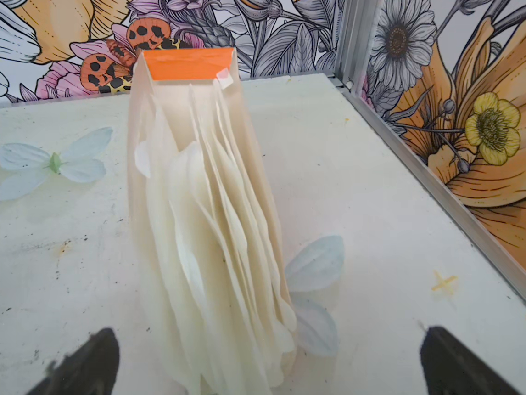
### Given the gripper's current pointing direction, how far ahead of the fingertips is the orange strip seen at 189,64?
11.8 cm

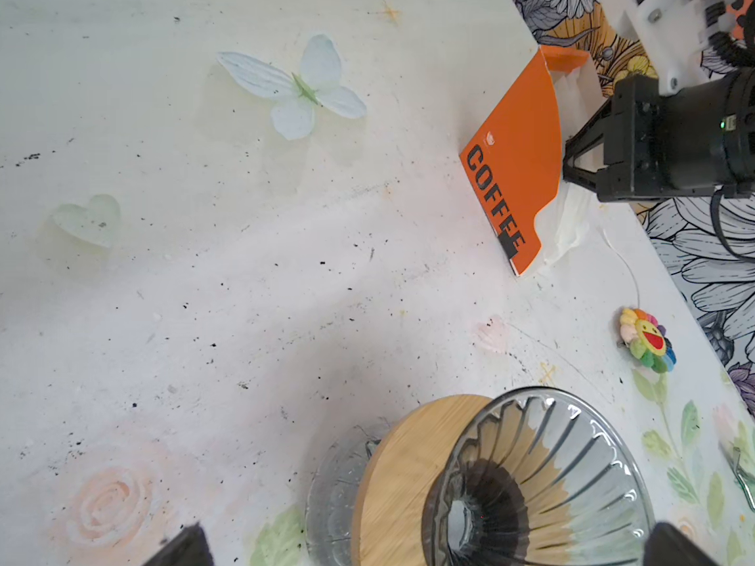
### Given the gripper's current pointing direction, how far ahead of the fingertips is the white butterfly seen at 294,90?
34.5 cm

